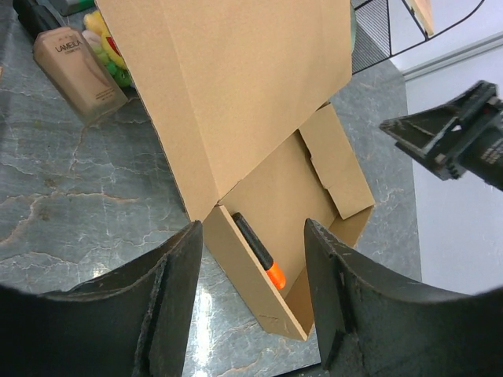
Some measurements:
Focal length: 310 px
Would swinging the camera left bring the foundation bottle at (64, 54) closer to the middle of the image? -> yes
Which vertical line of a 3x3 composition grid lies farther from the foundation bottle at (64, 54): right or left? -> right
